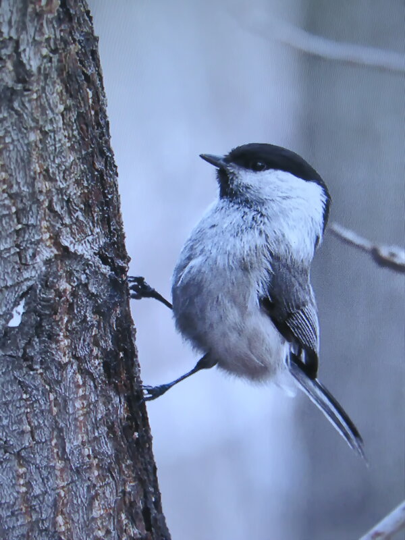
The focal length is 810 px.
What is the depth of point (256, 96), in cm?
24.0
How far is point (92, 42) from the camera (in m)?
0.199
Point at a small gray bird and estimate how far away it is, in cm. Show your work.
Location: (256, 276)
Edges: (250, 144), (261, 379)
Span in pixels = √((261 − 250)² + (379 − 144)²) = 235 px
Actual span ≈ 7.1 cm
Depth = focal length × actual span ÷ span in pixels = 810 × 7.1 ÷ 235 = 24.5 cm
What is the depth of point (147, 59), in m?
0.223
